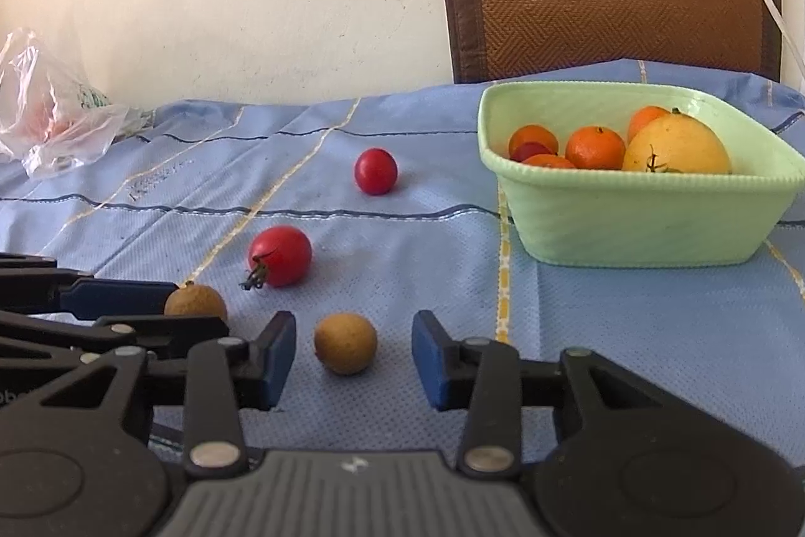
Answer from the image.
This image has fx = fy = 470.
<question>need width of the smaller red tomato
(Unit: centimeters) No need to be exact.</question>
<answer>approx. 3 cm</answer>
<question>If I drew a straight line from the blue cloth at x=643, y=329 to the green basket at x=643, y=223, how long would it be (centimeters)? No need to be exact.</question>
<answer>approx. 4 cm</answer>
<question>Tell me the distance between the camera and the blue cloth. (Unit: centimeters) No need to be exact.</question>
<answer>approx. 15 cm</answer>
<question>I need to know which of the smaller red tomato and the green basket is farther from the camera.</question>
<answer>the smaller red tomato</answer>
